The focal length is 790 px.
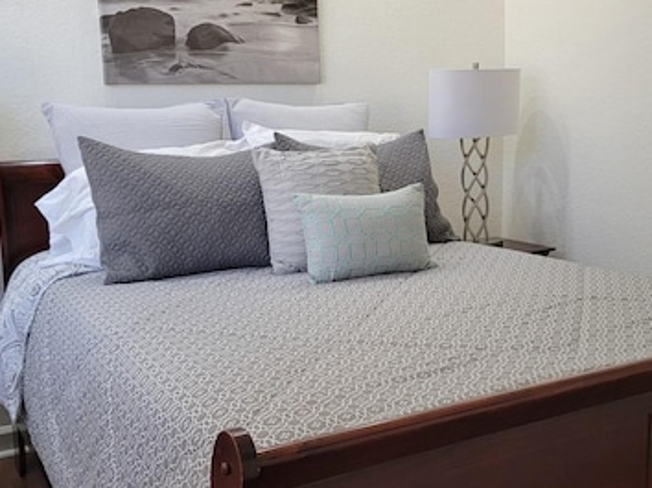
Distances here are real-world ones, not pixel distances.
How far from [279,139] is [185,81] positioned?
2.14 ft

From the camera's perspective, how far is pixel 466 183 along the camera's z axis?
3.75m

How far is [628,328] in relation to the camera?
1.66 metres

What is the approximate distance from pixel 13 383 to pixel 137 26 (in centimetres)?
137

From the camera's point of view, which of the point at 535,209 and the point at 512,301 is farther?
the point at 535,209

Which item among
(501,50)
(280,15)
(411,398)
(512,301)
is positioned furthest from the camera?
(501,50)

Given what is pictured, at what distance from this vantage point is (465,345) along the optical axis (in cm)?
155

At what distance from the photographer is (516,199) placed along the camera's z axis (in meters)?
3.81

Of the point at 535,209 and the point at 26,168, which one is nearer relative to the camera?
the point at 26,168

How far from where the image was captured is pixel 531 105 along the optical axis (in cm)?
367

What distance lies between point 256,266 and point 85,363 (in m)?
0.79

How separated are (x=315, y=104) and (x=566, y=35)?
3.70 feet

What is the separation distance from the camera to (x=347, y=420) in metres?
1.17

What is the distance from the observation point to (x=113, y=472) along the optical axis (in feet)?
4.82

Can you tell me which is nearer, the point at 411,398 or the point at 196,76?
the point at 411,398

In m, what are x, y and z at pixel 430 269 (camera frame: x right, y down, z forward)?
(0.31, 0.08, 2.36)

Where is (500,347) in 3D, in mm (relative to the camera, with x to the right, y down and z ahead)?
(341, 202, 1535)

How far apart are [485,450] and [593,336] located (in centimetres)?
60

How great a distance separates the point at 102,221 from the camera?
227 cm

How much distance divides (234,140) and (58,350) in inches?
48.0

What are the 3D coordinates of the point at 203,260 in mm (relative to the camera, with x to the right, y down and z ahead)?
(-359, 50, 2327)

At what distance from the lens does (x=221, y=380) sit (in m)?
1.36

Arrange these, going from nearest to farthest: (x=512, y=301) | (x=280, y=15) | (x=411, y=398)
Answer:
(x=411, y=398) → (x=512, y=301) → (x=280, y=15)
